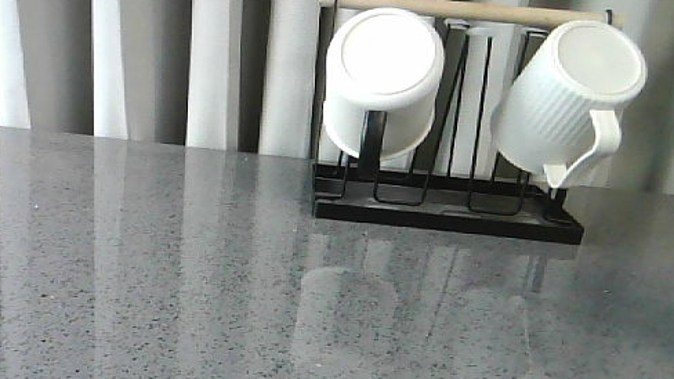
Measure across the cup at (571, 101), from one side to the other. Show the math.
True span ≈ 8.9 cm
Edge pixels: (525, 68), (620, 135)
Span in the image = sqrt((620 - 525)^2 + (135 - 68)^2) = 116 px
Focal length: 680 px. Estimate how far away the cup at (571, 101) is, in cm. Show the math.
Distance from the camera = focal length * true span / span in the image = 680 * 8.9 / 116 = 52.2 cm
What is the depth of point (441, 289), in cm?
46.0
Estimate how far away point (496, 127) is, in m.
0.569
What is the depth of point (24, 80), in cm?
74.4
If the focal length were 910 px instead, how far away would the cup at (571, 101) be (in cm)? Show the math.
Distance from the camera = focal length * true span / span in the image = 910 * 8.9 / 116 = 69.8 cm
